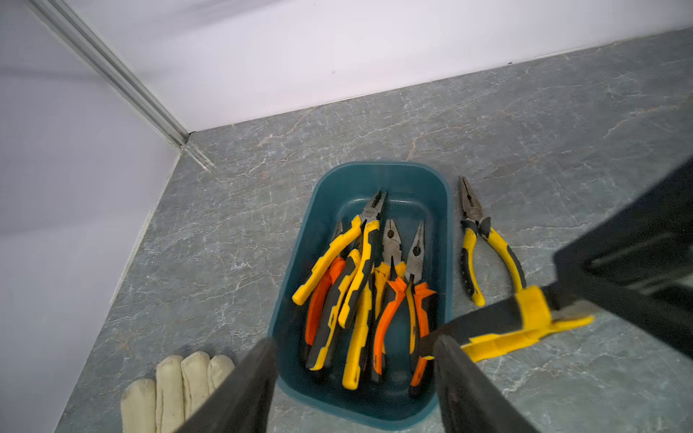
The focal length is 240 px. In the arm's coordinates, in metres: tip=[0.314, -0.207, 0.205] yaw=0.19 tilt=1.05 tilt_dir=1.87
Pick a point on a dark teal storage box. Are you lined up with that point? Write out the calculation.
Dark teal storage box: at (381, 406)
Where the gripper would land if it went straight down: (383, 369)
Offset right in the picture ≈ -0.004 m
Offset up in the picture ≈ -0.027 m
Picture right, in the arm's axes = (cos(yaw), sin(yaw)) = (cos(0.19), sin(0.19)) = (0.982, 0.189)
Picture up, in the arm's axes = (-sin(yaw), cos(yaw)) = (-0.189, 0.982)
Move = offset right · picture right + offset up · picture up = -0.004 · (0.982, 0.189) + (-0.027) · (-0.189, 0.982) = (0.001, -0.027) m
New position = tip + move = (0.314, -0.207) + (0.001, -0.027) = (0.315, -0.234) m
Length of the move = √(0.001² + (-0.027)²) = 0.027 m
Lined up (within 0.02 m)? 0.027 ≥ 0.02, so no
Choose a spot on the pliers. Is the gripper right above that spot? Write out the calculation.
Pliers: at (475, 221)
Where the gripper would land if it went straight down: (383, 369)
Offset right in the picture ≈ 0.123 m
Offset up in the picture ≈ 0.145 m
Picture right, in the arm's axes = (cos(yaw), sin(yaw)) = (cos(0.19), sin(0.19)) = (0.982, 0.189)
Picture up, in the arm's axes = (-sin(yaw), cos(yaw)) = (-0.189, 0.982)
Move = offset right · picture right + offset up · picture up = 0.123 · (0.982, 0.189) + 0.145 · (-0.189, 0.982) = (0.093, 0.166) m
New position = tip + move = (0.314, -0.207) + (0.093, 0.166) = (0.407, -0.041) m
Length of the move = √(0.093² + 0.166²) = 0.190 m
Lined up (within 0.02 m)? 0.190 ≥ 0.02, so no
